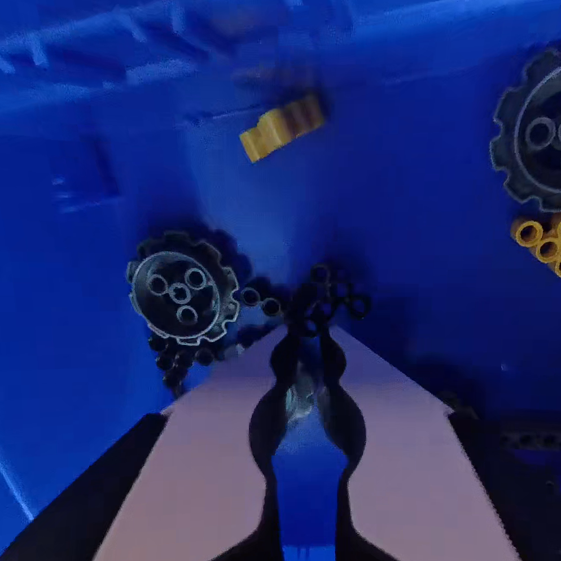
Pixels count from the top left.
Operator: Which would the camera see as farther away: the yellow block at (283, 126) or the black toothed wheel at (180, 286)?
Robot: The black toothed wheel.
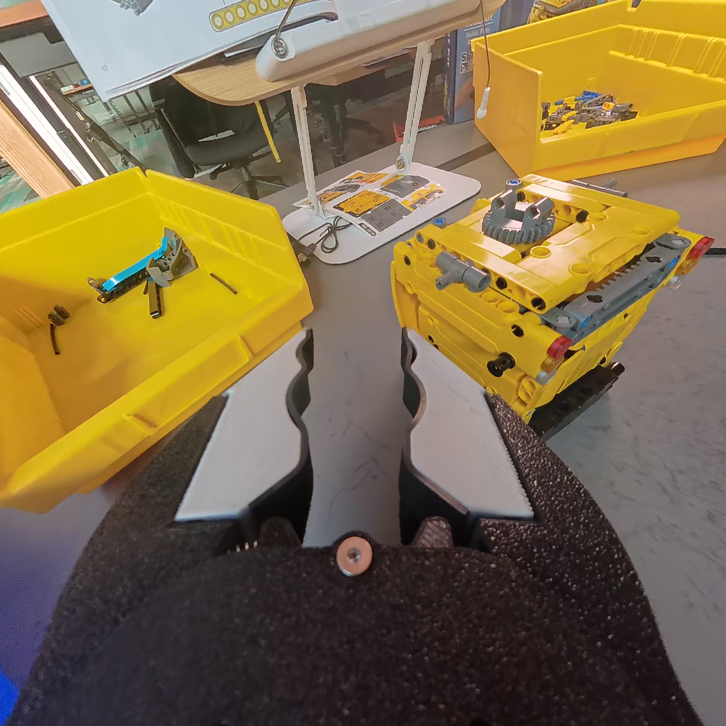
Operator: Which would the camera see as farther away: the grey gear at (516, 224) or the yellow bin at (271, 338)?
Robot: The yellow bin.
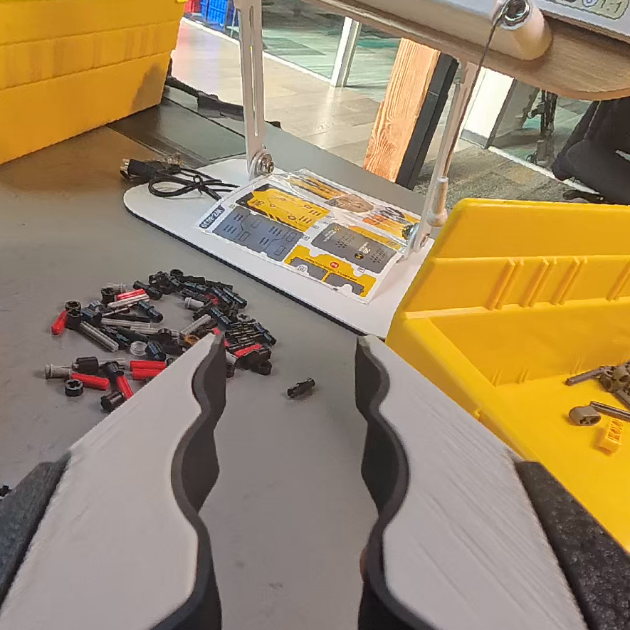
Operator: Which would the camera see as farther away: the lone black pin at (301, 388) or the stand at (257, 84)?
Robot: The stand.
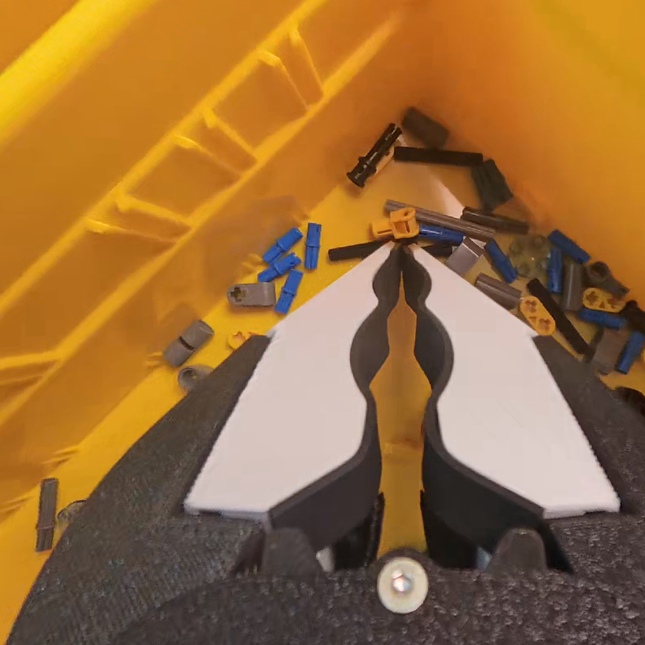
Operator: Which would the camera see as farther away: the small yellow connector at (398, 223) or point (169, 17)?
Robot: The small yellow connector at (398, 223).
